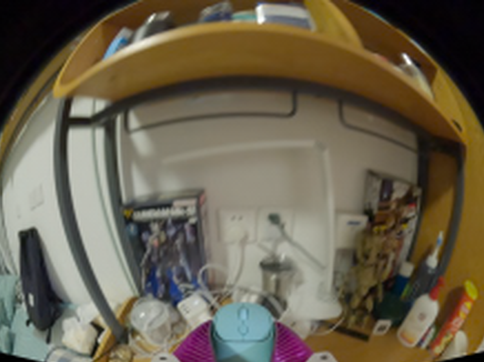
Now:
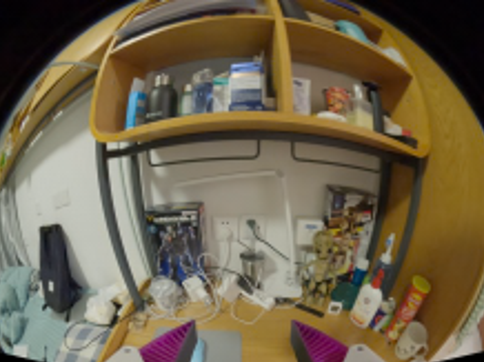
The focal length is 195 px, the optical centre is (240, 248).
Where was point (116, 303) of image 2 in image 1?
[97, 325]
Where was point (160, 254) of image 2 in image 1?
[146, 265]
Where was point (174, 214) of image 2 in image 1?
[162, 206]
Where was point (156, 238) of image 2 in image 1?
[139, 243]
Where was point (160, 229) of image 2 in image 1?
[144, 230]
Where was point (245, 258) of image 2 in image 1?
[266, 269]
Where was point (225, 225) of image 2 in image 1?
[236, 221]
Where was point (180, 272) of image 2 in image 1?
[175, 290]
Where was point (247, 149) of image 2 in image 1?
[269, 116]
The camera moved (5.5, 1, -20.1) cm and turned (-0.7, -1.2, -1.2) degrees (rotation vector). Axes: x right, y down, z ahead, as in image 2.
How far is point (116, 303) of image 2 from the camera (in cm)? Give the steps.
Match in image 1: (97, 325)
Lens distortion: too large to triangulate
Depth ≈ 72.9 cm
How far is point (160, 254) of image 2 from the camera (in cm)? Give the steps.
Match in image 1: (146, 265)
Lens distortion: too large to triangulate
Depth ≈ 64.5 cm
